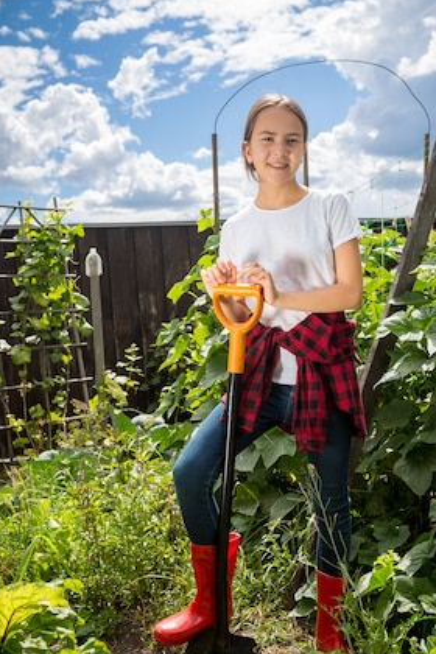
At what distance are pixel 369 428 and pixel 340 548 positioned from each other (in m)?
0.70

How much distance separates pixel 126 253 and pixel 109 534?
4.14 meters

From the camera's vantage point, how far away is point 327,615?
1996 millimetres

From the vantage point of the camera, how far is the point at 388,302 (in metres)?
2.67

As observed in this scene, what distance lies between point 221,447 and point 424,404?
946 millimetres

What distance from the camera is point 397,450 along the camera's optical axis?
2.57 metres

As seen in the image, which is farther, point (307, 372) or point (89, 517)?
point (89, 517)

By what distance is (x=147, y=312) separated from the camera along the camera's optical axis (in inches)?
264

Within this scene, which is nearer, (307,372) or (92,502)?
(307,372)

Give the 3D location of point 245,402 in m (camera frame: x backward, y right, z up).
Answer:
(-1.96, 0.07, -0.18)

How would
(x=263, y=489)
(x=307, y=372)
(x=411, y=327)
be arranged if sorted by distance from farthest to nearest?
(x=263, y=489) > (x=411, y=327) > (x=307, y=372)

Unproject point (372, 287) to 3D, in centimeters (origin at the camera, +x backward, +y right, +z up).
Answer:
(-294, 56, 14)

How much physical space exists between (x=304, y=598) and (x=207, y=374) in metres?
0.87

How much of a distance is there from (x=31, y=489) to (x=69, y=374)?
10.1ft

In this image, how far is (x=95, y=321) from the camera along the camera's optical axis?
17.2 feet

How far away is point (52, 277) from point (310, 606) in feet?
11.4

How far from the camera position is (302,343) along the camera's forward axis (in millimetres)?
1937

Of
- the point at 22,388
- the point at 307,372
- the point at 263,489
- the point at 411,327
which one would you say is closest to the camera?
the point at 307,372

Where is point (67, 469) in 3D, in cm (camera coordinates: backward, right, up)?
(-374, -69, -65)

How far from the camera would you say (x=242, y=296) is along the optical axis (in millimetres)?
1898

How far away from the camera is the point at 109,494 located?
292 centimetres

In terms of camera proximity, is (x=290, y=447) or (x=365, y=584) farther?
(x=290, y=447)

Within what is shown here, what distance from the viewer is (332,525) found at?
197cm
